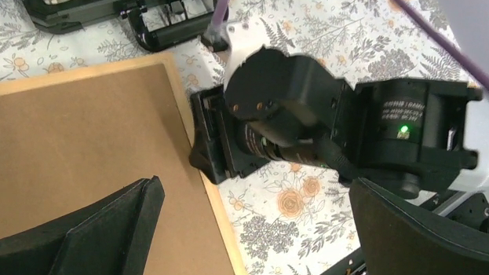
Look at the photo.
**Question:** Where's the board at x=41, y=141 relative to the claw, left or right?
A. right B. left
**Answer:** B

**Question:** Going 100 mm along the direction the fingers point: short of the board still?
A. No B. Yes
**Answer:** B

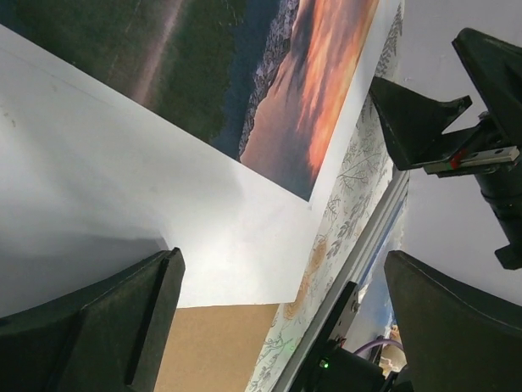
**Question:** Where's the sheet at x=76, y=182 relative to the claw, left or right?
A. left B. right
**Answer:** A

